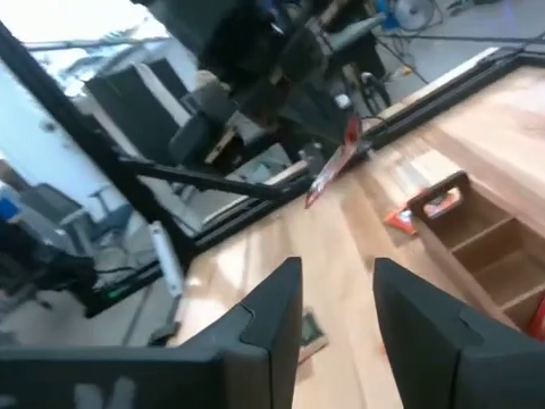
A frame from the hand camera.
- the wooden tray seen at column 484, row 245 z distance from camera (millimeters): 308
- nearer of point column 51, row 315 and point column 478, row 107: point column 478, row 107
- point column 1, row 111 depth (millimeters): 3748
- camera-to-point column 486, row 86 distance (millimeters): 625
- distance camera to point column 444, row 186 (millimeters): 366
